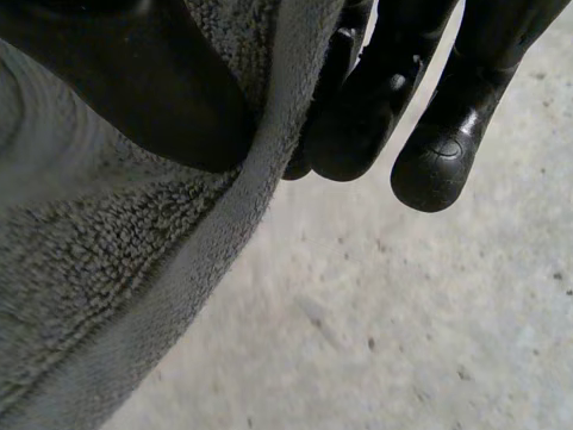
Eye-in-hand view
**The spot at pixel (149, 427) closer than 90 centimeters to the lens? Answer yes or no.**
yes

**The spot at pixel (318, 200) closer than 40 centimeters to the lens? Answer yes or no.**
no

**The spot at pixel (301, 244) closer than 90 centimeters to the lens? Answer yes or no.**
yes

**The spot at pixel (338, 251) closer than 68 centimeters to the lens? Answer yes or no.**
yes

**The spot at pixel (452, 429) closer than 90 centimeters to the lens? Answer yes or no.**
yes

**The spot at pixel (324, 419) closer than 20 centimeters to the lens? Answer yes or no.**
no

